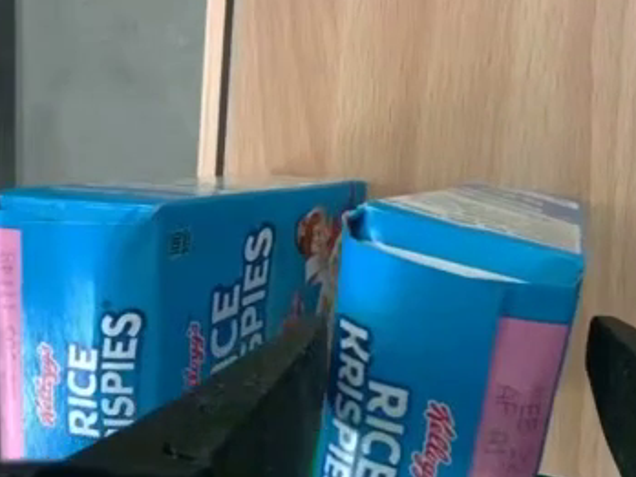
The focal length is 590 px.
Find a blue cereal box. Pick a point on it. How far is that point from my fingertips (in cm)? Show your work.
Where the fingertips would meet: pixel (460, 341), depth ≈ 11.0 cm
Blue cereal box: pixel (463, 256), depth ≈ 9.1 cm
Ahead = object depth - fingertip depth = 9.1 - 11.0 = -1.9 cm
Right of the fingertips ≈ -0.1 cm
Down from the fingertips ≈ -1.6 cm
Distance = sqrt(ahead^2 + right^2 + down^2) = sqrt((-1.9)^2 + (-0.1)^2 + (-1.6)^2) = 2.5 cm
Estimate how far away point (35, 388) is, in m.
0.12
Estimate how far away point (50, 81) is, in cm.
128.0
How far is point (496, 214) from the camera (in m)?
0.12
